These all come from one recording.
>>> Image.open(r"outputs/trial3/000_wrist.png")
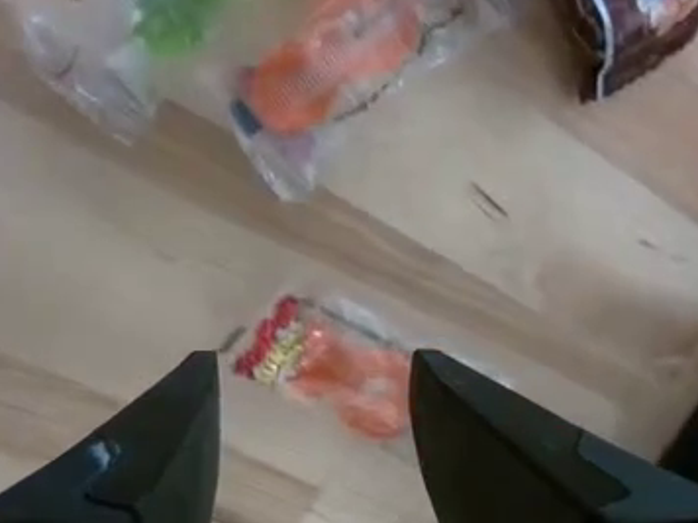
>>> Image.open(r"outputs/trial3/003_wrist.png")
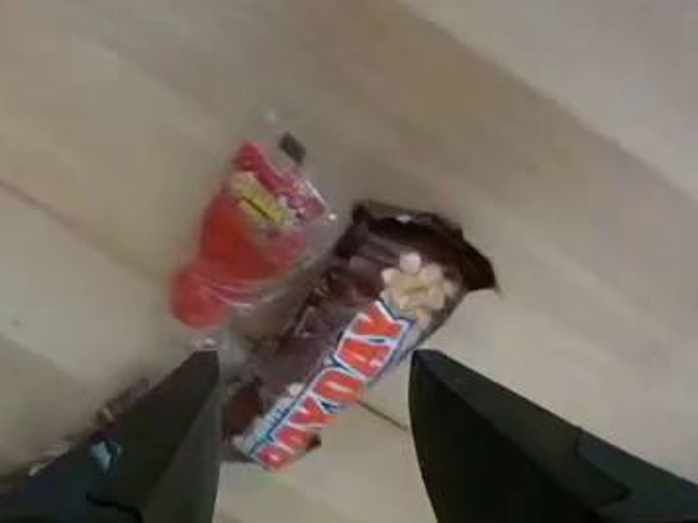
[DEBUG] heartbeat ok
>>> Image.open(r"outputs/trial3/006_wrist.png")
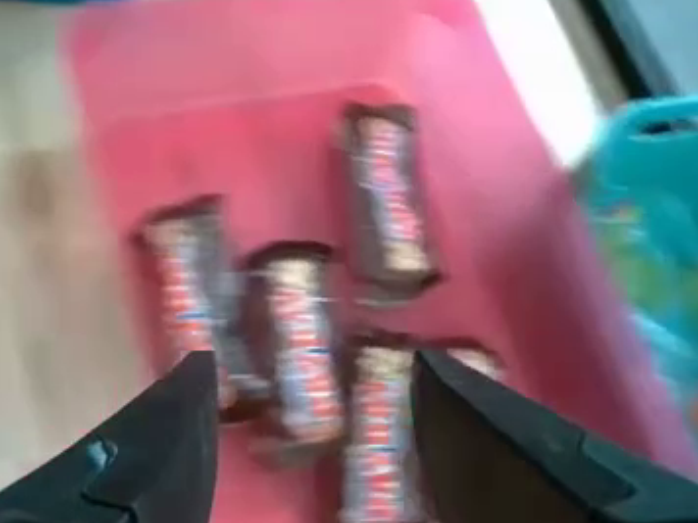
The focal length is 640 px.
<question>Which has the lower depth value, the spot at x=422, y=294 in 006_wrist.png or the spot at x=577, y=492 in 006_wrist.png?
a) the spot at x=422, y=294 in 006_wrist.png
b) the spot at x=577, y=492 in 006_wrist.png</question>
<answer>b)</answer>
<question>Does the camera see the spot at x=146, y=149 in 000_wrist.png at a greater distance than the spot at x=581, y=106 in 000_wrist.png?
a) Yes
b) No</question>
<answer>b)</answer>
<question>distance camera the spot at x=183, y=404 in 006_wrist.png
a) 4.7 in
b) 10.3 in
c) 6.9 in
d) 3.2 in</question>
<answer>d)</answer>
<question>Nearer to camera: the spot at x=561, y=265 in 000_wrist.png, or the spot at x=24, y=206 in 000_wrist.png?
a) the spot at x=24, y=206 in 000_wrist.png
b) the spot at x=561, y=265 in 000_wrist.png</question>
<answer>a)</answer>
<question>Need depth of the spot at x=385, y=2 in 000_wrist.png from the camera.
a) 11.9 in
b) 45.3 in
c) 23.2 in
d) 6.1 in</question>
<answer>d)</answer>
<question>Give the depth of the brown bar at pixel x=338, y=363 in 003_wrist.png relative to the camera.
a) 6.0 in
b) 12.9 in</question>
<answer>a)</answer>
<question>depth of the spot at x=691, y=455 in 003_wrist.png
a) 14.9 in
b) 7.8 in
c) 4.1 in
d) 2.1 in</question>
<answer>b)</answer>
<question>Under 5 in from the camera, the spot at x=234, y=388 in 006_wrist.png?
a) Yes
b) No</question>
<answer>b)</answer>
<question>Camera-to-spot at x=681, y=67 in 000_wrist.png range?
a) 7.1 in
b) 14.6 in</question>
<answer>a)</answer>
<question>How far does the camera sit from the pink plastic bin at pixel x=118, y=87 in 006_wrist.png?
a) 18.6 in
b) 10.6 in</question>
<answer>b)</answer>
